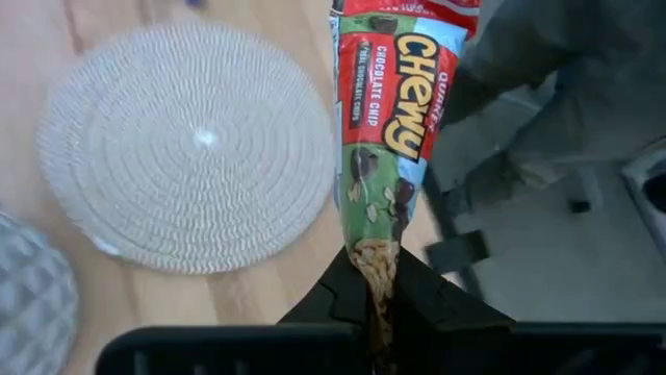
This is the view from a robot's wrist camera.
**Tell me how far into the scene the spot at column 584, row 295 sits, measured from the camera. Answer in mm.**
About 1355 millimetres.

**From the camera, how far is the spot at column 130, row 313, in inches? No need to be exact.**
About 8 inches.

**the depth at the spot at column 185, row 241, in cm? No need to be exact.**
About 23 centimetres.

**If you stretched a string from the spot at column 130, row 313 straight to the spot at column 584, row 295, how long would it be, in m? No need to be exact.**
About 1.65 metres.

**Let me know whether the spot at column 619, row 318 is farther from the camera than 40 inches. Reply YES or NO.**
YES.

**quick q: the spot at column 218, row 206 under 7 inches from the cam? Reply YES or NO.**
NO.

